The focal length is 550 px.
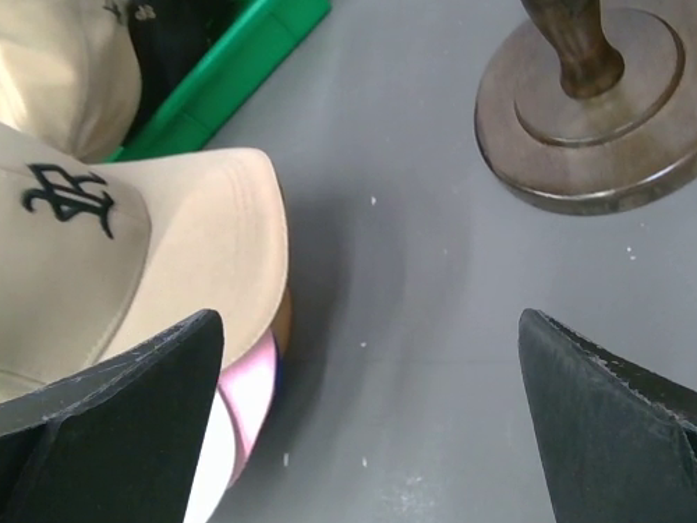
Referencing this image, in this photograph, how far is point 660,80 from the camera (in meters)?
0.271

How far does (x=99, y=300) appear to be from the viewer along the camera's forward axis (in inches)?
10.57

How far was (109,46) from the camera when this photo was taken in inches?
17.42

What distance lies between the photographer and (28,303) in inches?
9.86

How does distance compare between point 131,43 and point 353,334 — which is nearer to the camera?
point 353,334

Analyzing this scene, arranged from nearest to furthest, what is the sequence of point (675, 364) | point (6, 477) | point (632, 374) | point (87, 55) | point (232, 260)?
point (6, 477) < point (632, 374) < point (675, 364) < point (232, 260) < point (87, 55)

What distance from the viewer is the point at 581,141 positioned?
0.288 meters

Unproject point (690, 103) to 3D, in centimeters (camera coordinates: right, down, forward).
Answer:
(17.2, -7.9, 26.1)

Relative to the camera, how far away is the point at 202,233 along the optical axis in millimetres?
296

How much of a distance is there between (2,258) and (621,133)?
0.303 meters

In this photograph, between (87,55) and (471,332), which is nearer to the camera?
(471,332)

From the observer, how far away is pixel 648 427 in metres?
0.076

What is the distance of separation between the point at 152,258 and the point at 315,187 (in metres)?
0.180

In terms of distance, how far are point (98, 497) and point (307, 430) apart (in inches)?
11.10

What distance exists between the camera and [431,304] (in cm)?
33.7

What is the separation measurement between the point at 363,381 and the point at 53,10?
347 millimetres

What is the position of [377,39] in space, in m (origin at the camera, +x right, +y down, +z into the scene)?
(0.025, -0.191, 0.465)

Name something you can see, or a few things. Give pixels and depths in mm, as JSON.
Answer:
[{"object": "stand", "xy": [614, 91], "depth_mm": 284}]
